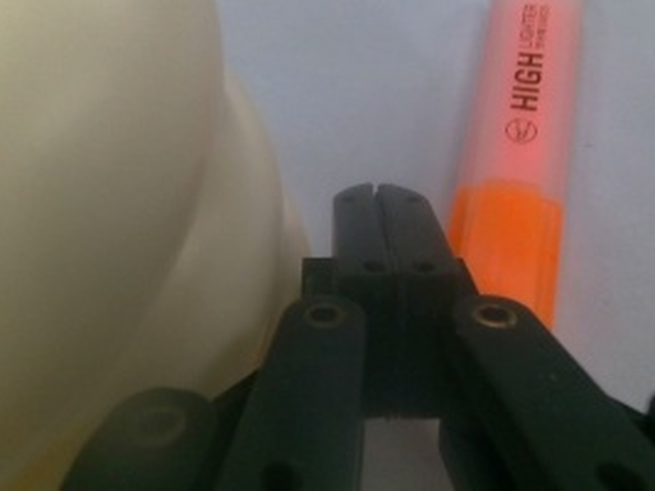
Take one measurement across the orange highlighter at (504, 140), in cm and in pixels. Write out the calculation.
True span: about 2.2 cm
Endpoints: (470, 137), (568, 147)
Span in pixels = sqrt((568 - 470)^2 + (147 - 137)^2) = 99 px
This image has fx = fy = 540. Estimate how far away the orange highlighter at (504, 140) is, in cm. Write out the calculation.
Depth = focal length * true span / span in pixels = 540 * 2.2 / 99 = 12.0 cm
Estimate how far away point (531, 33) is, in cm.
14.0
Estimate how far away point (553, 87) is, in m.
0.131
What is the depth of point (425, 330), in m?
0.077
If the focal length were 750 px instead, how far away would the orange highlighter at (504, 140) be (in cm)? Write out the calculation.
Depth = focal length * true span / span in pixels = 750 * 2.2 / 99 = 16.7 cm
